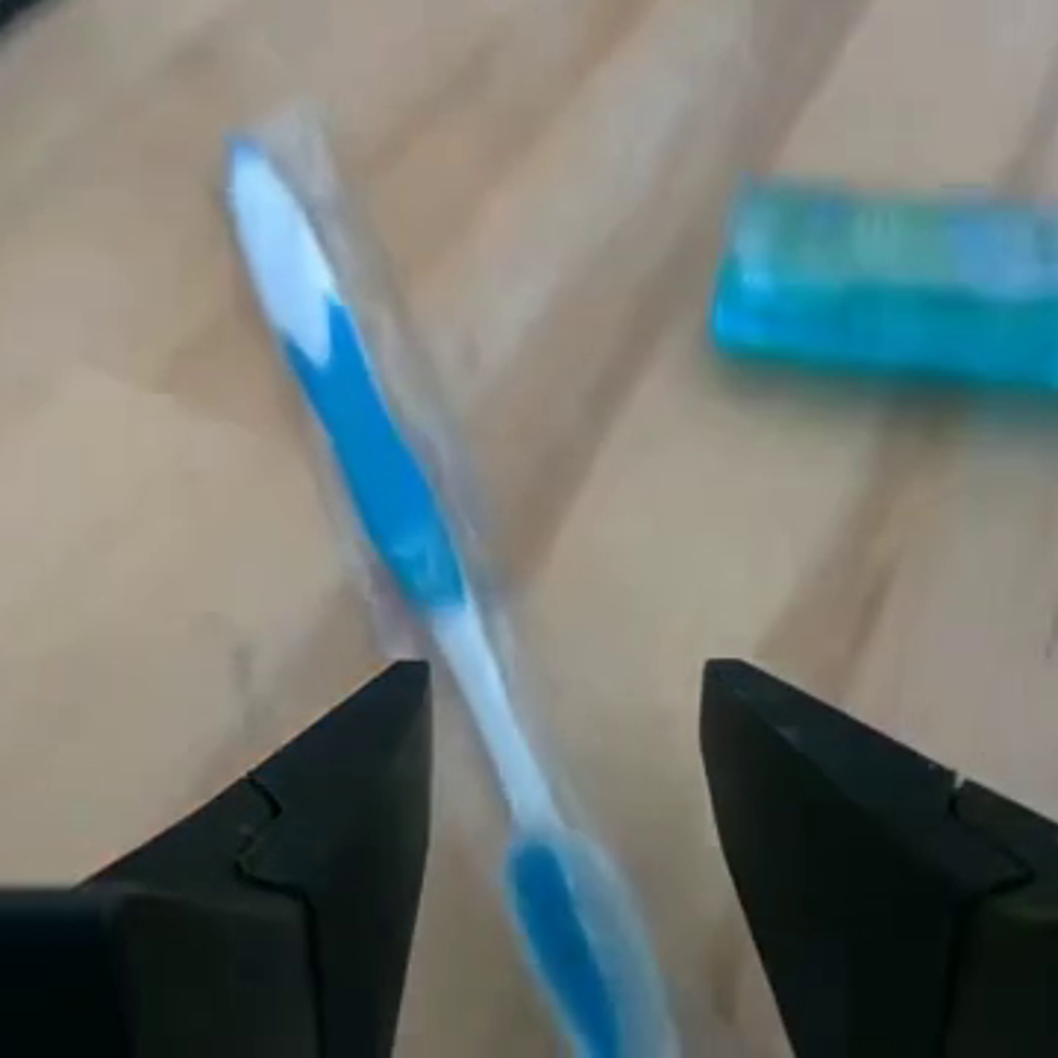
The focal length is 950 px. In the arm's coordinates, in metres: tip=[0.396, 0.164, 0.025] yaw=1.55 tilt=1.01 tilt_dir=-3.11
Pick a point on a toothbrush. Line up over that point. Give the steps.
Toothbrush: at (565, 891)
Spot straight below the gripper: (565, 769)
Gap right in the image ≈ -0.001 m
Gap up in the image ≈ -0.017 m
Image right, in the arm's axes = (cos(yaw), sin(yaw)) = (cos(1.55), sin(1.55)) = (0.021, 1.000)
Image up, in the arm's axes = (-sin(yaw), cos(yaw)) = (-1.000, 0.021)
Move = gap right · image right + gap up · image up = -0.001 · (0.021, 1.000) + (-0.017) · (-1.000, 0.021) = (0.017, -0.001) m
Target = tip + move = (0.396, 0.164) + (0.017, -0.001) = (0.413, 0.163) m
Distance to move = √(0.017² + (-0.001)²) = 0.017 m
Lined up already (within 0.02 m)? 0.017 < 0.02, so yes
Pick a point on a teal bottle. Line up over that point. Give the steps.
Teal bottle: at (977, 292)
Spot straight below the gripper: (565, 769)
Gap right in the image ≈ 0.066 m
Gap up in the image ≈ 0.063 m
Image right, in the arm's axes = (cos(yaw), sin(yaw)) = (cos(1.55), sin(1.55)) = (0.021, 1.000)
Image up, in the arm's axes = (-sin(yaw), cos(yaw)) = (-1.000, 0.021)
Move = gap right · image right + gap up · image up = 0.066 · (0.021, 1.000) + 0.063 · (-1.000, 0.021) = (-0.062, 0.067) m
Target = tip + move = (0.396, 0.164) + (-0.062, 0.067) = (0.334, 0.231) m
Distance to move = √((-0.062)² + 0.067²) = 0.091 m
Lined up already (within 0.02 m)? 0.091 ≥ 0.02, so no
